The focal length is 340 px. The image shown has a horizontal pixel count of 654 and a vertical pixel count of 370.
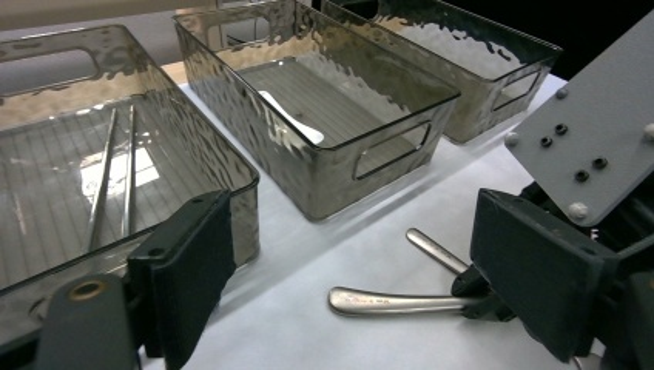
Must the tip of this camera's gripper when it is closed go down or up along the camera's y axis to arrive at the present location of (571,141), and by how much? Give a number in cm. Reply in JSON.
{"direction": "up", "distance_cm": 2.6}

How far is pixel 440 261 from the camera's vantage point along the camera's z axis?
251 millimetres

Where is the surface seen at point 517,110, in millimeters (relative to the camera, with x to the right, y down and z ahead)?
(230, -91, 403)

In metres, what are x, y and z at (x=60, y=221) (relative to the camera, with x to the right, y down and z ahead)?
(-0.197, 0.027, 0.246)

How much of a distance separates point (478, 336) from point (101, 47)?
1.325 ft

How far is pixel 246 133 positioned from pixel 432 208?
0.18m

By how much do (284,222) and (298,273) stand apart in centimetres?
4.7

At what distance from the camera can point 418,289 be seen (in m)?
0.24

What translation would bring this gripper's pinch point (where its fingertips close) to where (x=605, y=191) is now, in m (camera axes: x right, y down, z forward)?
(0.099, -0.005, 0.016)

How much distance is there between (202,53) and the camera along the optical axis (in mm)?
310

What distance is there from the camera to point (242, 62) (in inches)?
16.80

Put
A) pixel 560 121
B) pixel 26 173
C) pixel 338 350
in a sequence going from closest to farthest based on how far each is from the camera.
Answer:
1. pixel 560 121
2. pixel 338 350
3. pixel 26 173

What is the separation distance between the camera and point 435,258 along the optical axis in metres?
0.25

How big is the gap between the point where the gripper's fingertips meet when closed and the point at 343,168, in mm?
125

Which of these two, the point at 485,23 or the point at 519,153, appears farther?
the point at 485,23

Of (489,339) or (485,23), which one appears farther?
(485,23)

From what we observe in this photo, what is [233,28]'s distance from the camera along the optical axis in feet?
1.28

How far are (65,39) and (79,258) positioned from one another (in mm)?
259

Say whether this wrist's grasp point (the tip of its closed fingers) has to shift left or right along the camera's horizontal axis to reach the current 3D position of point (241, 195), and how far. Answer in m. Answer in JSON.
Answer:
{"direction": "left", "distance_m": 0.057}

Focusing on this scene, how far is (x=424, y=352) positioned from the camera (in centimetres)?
20.5

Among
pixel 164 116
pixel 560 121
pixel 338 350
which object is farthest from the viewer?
pixel 164 116

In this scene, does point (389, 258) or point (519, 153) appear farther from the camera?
point (389, 258)

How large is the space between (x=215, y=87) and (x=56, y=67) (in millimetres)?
169

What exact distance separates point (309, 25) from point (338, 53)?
6.1 centimetres

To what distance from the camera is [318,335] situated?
207 millimetres

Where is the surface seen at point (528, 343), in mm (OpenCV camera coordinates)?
(130, 102, 215)

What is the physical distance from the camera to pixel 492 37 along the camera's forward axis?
0.43 meters
